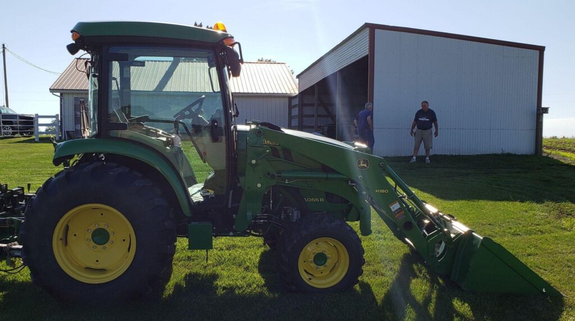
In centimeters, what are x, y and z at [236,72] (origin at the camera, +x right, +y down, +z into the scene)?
(-42, -73, 335)

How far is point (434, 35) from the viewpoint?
12961 mm

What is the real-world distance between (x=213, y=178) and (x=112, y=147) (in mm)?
890

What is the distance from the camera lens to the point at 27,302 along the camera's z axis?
3.26 meters

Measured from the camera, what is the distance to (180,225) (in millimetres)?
3648

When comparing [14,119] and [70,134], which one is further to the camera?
[14,119]

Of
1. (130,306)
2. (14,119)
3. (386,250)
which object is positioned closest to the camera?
(130,306)

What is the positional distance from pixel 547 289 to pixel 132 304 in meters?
3.47

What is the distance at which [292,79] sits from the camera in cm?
2400

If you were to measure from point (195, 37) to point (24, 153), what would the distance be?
14.6 meters

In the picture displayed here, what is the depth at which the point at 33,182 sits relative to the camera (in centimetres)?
869

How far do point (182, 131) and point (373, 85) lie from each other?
32.7 ft

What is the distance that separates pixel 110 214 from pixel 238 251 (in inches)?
68.1

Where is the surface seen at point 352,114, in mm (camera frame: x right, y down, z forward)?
(3317, -2321, 20469)

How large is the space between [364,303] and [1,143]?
71.3ft

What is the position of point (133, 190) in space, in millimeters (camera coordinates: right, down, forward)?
(-1181, 230, 3094)

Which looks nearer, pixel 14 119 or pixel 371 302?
pixel 371 302

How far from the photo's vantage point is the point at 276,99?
22328 mm

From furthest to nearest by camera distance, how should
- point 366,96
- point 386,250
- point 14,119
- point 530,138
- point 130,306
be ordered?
point 14,119
point 366,96
point 530,138
point 386,250
point 130,306

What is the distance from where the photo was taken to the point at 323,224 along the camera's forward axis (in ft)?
11.2

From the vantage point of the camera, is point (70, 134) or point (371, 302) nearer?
point (371, 302)

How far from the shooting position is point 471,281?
3.43m

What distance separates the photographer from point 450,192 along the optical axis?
25.3 ft
